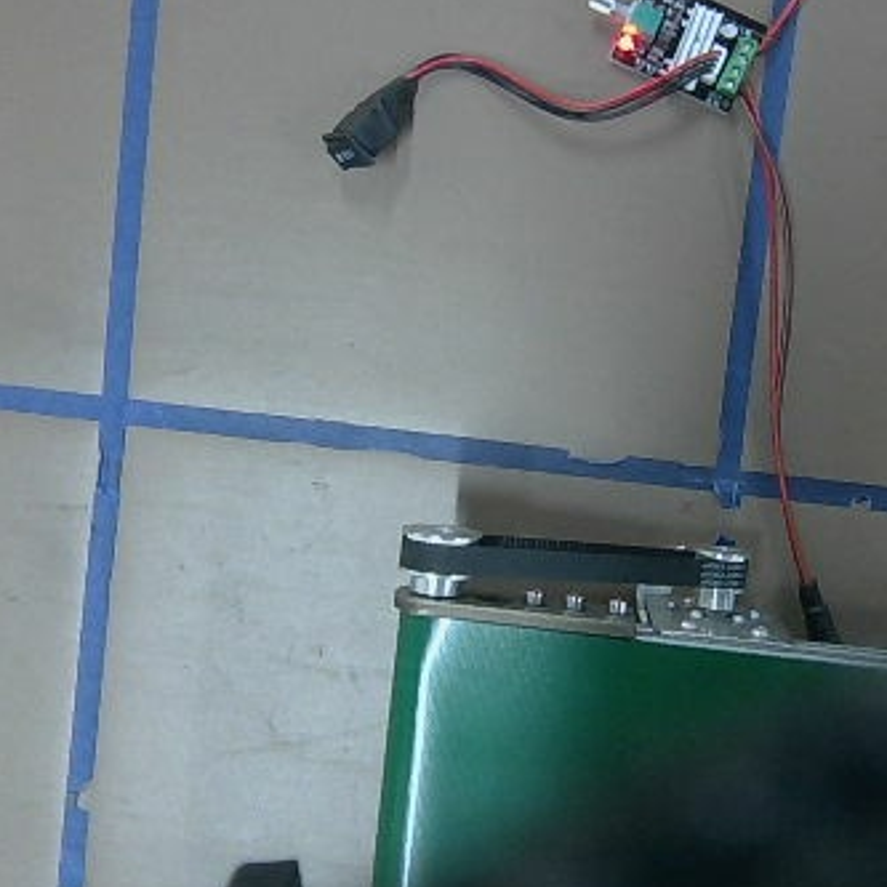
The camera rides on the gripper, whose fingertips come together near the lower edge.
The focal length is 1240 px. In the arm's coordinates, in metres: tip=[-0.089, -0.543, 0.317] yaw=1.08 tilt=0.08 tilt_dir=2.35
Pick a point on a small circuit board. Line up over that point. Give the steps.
Small circuit board: pixel (669, 22)
Where the gripper would land: (670, 881)
Gap right in the picture: about 0.032 m
Gap up in the picture: about 0.199 m
Picture right, in the arm's axes = (cos(yaw), sin(yaw)) = (cos(1.08), sin(1.08)) = (0.471, 0.882)
Picture up, in the arm's axes = (-sin(yaw), cos(yaw)) = (-0.882, 0.471)
Move = gap right * picture right + gap up * picture up = 0.032 * (0.471, 0.882) + 0.199 * (-0.882, 0.471) = (-0.160, 0.122) m
Goal = tip + move = (-0.089, -0.543) + (-0.160, 0.122) = (-0.249, -0.421) m
Distance to move = sqrt((-0.160)^2 + 0.122^2) = 0.201 m
Lined up already (within 0.02 m)? 0.201 >= 0.02, so no
